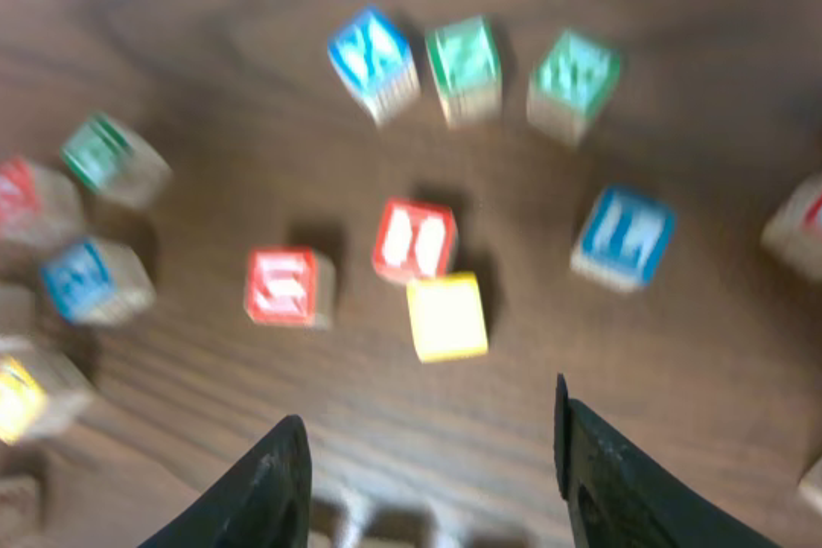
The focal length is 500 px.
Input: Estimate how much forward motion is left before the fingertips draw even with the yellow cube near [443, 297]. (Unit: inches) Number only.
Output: 5
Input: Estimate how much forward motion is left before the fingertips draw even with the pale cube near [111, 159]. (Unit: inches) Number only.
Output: 7
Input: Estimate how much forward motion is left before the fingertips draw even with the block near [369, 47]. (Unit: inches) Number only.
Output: 7
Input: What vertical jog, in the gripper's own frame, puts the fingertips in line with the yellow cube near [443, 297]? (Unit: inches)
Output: 1 down
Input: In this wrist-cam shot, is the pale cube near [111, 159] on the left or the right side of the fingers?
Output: left
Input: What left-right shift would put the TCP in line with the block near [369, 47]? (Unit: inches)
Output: 1 left
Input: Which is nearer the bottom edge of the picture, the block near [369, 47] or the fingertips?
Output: the fingertips
